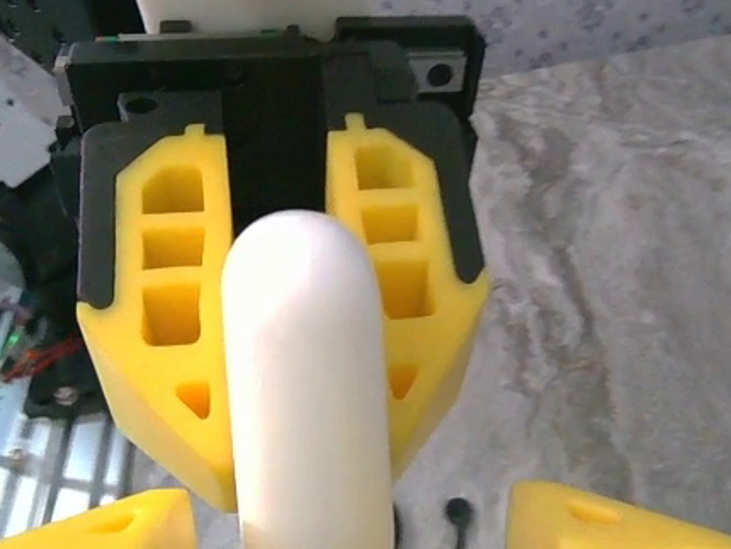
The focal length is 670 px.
- Looking at this photo, what's the depth of pixel 252,471? Reply in plain English.
- It's roughly 8.6 cm from the lens.
- Estimate the distance from the camera to pixel 201,520. Reply in plain English.
- 40.2 cm or so.
- Quick one: pixel 41,473 or pixel 276,536, which is farther out from the camera? Reply in plain English.
- Pixel 41,473 is further.
- How far away from the viewer does pixel 526,130 sit? Reply in plain English.
- Its depth is about 65.0 cm.
